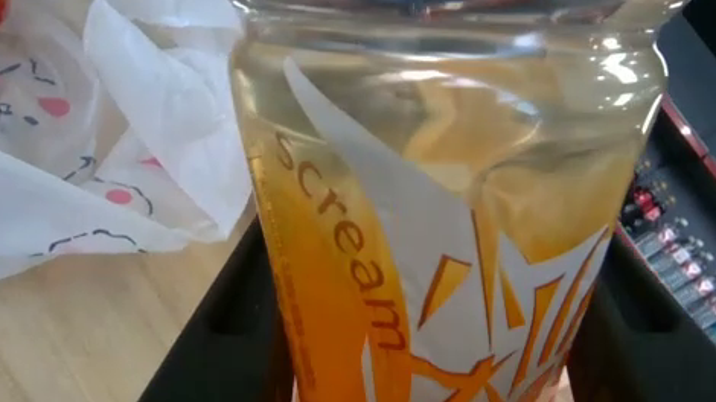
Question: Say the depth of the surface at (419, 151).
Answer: 6.0 cm

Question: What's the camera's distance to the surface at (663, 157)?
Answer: 181.4 cm

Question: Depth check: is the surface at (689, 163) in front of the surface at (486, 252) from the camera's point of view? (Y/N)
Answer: N

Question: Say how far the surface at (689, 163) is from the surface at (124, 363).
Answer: 204.4 cm

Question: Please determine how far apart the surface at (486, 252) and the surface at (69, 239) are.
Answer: 20.0 cm

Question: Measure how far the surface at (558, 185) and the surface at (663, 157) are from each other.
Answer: 208.8 cm

